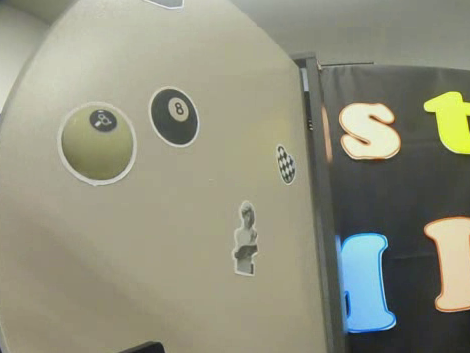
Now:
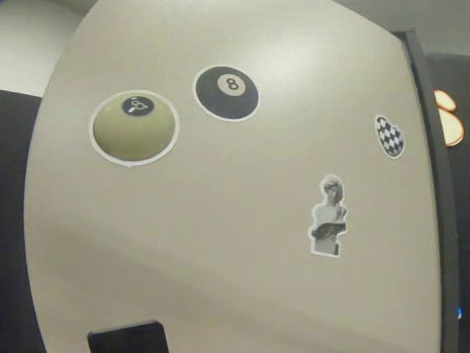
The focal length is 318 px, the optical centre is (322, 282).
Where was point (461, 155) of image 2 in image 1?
[397, 167]
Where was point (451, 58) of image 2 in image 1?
[397, 69]
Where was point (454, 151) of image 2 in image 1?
[389, 164]
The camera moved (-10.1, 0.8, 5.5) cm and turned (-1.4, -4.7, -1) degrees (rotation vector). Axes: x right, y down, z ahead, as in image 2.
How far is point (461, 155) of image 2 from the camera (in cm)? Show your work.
In image 1: (397, 167)
Lens distortion: too large to triangulate
Estimated depth: about 78.8 cm
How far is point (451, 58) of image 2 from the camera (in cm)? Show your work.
In image 1: (397, 69)
Lens distortion: too large to triangulate
Estimated depth: about 76.6 cm
